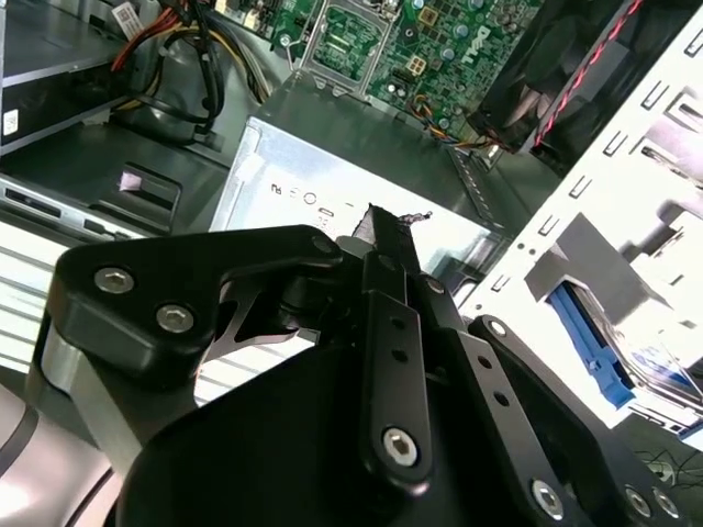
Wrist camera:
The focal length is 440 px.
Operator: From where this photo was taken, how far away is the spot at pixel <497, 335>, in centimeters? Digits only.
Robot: 11.5
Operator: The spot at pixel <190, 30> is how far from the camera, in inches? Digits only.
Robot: 11.6
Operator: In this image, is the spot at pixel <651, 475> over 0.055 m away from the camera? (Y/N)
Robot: Y
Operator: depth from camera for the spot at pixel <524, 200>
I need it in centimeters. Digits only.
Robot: 24.3
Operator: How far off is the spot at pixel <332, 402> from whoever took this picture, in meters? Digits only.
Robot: 0.076
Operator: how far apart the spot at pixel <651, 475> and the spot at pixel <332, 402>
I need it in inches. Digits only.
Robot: 2.5
